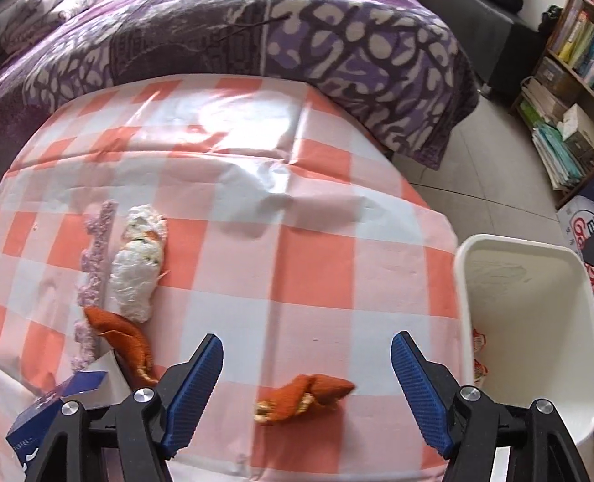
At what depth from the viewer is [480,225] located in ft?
1.78

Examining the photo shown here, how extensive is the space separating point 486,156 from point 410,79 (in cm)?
53.6

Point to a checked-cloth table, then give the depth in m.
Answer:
(240, 248), 0.200 m

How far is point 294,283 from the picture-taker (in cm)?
18.9

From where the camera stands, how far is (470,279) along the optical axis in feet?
0.91

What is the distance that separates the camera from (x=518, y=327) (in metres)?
0.31

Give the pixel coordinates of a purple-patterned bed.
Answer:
(222, 25)

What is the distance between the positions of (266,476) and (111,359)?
129mm

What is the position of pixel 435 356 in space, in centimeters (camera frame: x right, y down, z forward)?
(9.7, 7.9, 16.7)

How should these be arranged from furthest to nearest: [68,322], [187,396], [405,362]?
1. [68,322]
2. [405,362]
3. [187,396]

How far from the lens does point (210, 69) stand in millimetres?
341

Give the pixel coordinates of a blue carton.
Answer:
[34, 426]

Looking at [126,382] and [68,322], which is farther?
[68,322]

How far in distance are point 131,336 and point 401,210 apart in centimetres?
22.9

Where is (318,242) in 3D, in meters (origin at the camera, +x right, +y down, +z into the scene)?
(0.016, 0.001, 0.204)

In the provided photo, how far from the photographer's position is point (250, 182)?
217mm

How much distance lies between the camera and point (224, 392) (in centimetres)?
15.5

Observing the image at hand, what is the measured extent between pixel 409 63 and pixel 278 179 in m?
0.26

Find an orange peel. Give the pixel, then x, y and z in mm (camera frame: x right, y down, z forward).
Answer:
(304, 396), at (4, 88, 142)

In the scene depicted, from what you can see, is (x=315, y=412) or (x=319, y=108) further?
(x=319, y=108)

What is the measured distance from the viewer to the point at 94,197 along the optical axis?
22.2 cm
